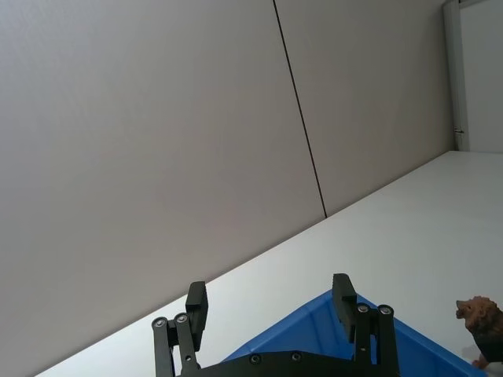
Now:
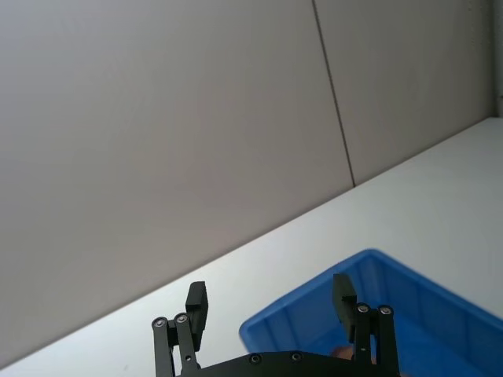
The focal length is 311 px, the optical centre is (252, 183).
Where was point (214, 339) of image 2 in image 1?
out of view
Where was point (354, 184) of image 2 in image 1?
[325, 215]
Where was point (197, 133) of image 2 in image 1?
[167, 165]
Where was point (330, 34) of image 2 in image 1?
[300, 71]
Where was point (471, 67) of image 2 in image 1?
[431, 104]
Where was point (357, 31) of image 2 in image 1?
[326, 68]
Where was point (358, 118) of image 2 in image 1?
[328, 151]
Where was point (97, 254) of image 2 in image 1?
[54, 293]
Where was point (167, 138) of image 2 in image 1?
[135, 169]
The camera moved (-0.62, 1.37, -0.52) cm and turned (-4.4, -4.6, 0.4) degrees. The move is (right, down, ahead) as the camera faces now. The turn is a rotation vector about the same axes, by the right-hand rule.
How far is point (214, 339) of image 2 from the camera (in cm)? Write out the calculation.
Match in image 1: out of view, so can't triangulate
Depth ≈ 38.8 cm
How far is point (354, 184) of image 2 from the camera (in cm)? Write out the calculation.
Match in image 1: (325, 215)
Lens distortion: small
Corrected for the turn = (325, 215) rotated by (4.4, 4.6, -0.4) degrees = (352, 191)
Parallax in y = 191 - 184 = 7 px, too small to triangulate
Depth ≈ 65.4 cm
